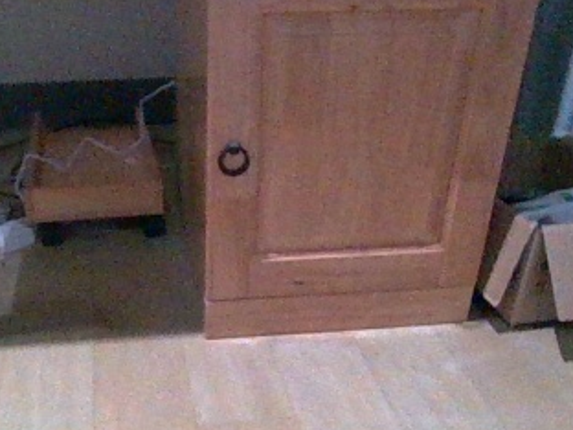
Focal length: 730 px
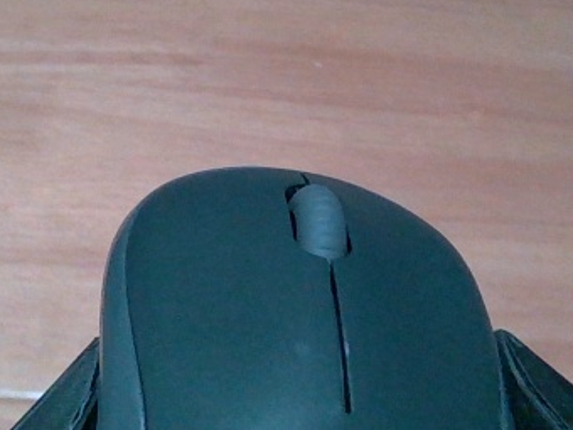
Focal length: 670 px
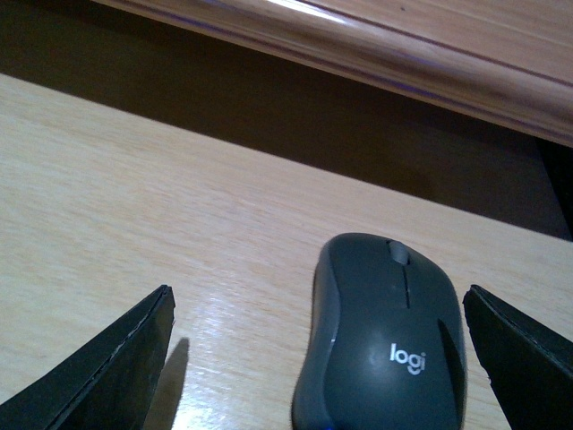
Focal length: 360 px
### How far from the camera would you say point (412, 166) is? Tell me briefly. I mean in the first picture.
Approximately 103.8 centimeters.

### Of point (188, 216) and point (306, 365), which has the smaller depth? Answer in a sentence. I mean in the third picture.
Point (306, 365) is closer.

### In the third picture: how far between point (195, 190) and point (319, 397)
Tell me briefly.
Approximately 10.9 centimeters.

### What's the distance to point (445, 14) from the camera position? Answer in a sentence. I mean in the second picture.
Point (445, 14) sits about 36.3 centimeters away.

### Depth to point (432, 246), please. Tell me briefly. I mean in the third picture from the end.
109.3 centimeters.

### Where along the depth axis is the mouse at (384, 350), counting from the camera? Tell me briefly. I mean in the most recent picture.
Maybe 10.6 centimeters.

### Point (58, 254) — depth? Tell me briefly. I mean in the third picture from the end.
128.2 centimeters, roughly.

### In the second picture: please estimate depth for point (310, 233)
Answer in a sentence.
Point (310, 233) sits about 9.3 centimeters away.

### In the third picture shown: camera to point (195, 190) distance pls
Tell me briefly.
Roughly 17.2 centimeters from the viewpoint.

